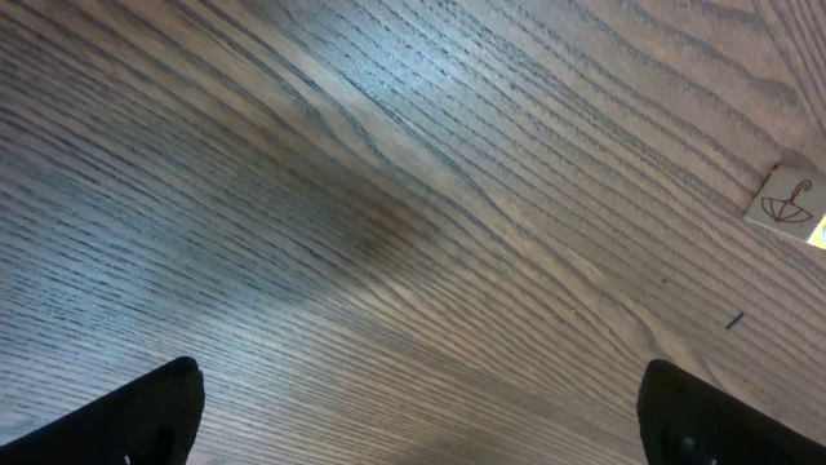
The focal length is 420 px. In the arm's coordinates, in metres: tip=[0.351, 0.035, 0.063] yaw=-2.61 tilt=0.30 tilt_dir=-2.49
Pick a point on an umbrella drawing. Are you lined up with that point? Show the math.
Umbrella drawing: at (781, 208)
Spot straight below the gripper: (356, 245)
Offset right in the image ≈ 0.205 m
Offset up in the image ≈ -0.001 m
Image right, in the arm's axes = (cos(yaw), sin(yaw)) = (cos(-2.61), sin(-2.61)) = (-0.862, -0.507)
Image up, in the arm's axes = (-sin(yaw), cos(yaw)) = (0.507, -0.862)
Move = offset right × image right + offset up × image up = 0.205 × (-0.862, -0.507) + (-0.001) × (0.507, -0.862) = (-0.177, -0.103) m
Target = tip + move = (0.351, 0.035) + (-0.177, -0.103) = (0.174, -0.068) m
Distance to move = √((-0.177)² + (-0.103)²) = 0.205 m
Lined up (within 0.02 m)? 0.205 ≥ 0.02, so no
